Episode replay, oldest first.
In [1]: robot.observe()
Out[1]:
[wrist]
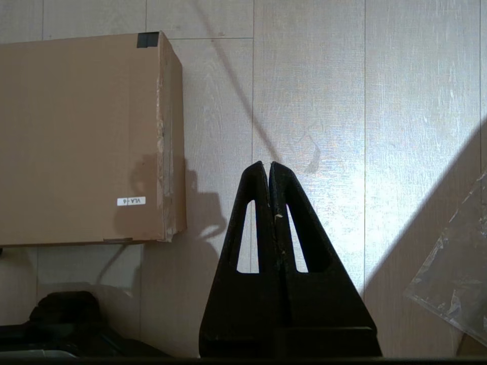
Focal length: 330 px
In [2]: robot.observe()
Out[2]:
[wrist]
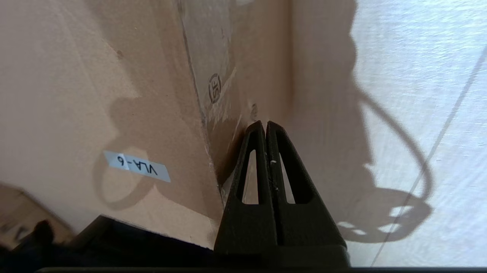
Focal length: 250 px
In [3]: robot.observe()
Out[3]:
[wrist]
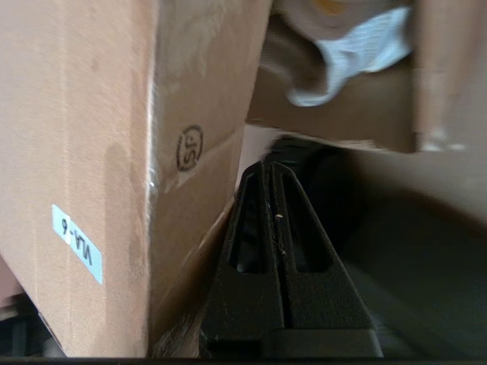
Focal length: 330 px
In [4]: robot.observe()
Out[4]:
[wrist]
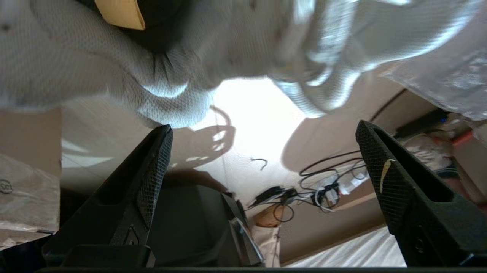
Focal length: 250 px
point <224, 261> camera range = 38.2 cm
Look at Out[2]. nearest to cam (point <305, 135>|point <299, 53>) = point <299, 53>
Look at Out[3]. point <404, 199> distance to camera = 43.5 cm
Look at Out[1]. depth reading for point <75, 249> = 65.7 cm
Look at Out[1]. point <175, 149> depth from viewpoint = 59.0 cm
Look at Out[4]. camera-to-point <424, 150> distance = 82.1 cm
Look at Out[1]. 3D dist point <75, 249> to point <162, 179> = 29.9 cm
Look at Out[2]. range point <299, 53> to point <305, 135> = 9.4 cm
